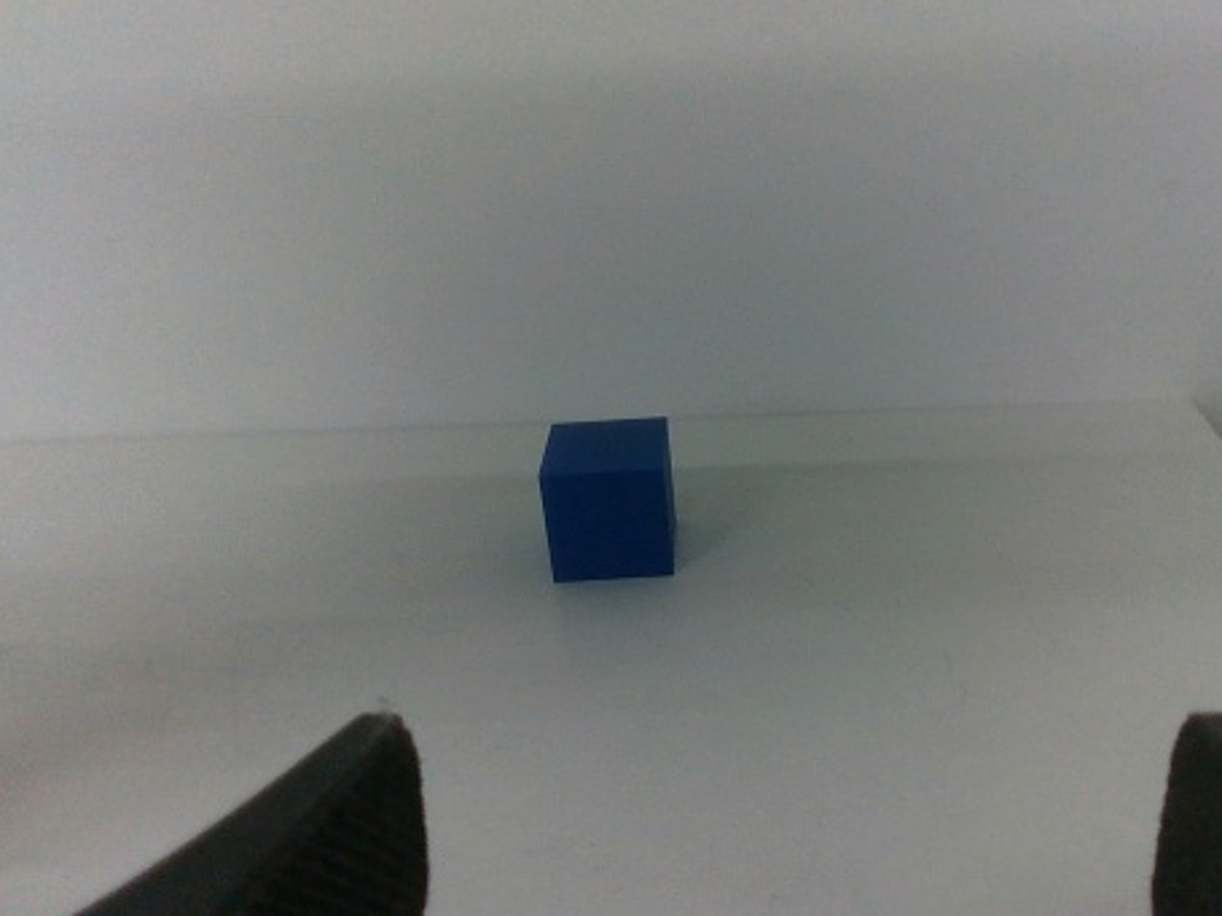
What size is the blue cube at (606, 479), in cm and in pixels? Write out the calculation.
Physical size ≈ 6.6 cm
Endpoints: (602, 423), (613, 578)
Apparent size = √((613 − 602)² + (578 − 423)²) = 155 px
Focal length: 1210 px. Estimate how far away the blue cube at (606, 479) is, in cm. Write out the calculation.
Depth = focal length × physical size ÷ apparent size = 1210 × 6.6 ÷ 155 = 51.5 cm
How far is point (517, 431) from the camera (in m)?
0.653
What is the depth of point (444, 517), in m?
0.566
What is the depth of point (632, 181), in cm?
61.4
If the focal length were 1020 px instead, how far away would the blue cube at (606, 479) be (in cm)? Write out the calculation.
Depth = focal length × physical size ÷ apparent size = 1020 × 6.6 ÷ 155 = 43.4 cm
